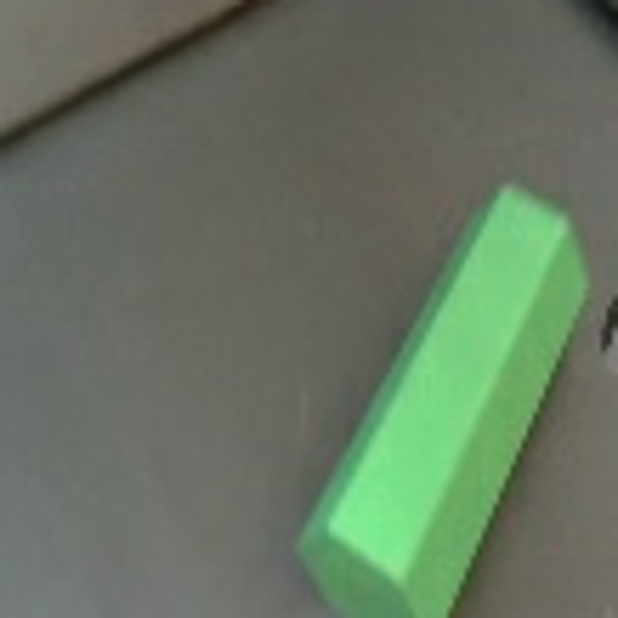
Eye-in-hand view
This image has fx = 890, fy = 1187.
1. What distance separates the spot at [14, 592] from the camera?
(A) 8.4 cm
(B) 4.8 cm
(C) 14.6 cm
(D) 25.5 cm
D
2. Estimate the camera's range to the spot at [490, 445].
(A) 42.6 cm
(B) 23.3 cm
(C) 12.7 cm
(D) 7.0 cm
B
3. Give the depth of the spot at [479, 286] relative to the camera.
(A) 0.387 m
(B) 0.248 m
B
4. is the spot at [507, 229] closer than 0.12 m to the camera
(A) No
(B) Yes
A
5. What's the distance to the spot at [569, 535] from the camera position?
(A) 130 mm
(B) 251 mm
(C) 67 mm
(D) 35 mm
B
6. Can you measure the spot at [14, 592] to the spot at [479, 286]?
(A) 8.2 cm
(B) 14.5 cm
B
